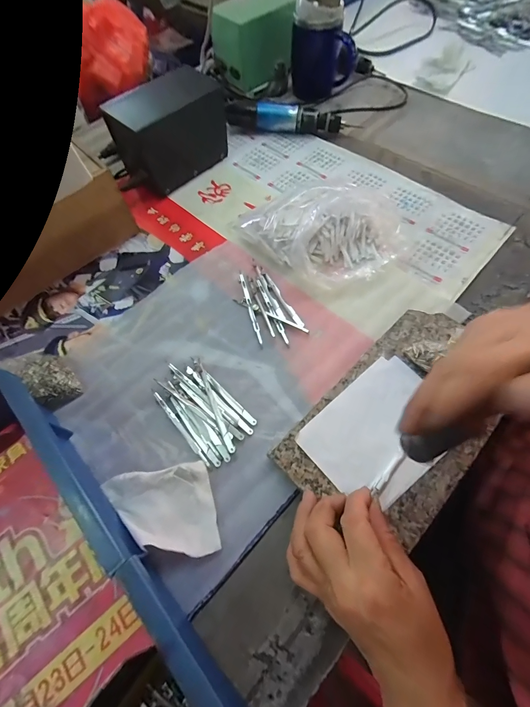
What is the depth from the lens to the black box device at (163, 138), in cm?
48.6
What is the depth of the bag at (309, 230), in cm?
42.2
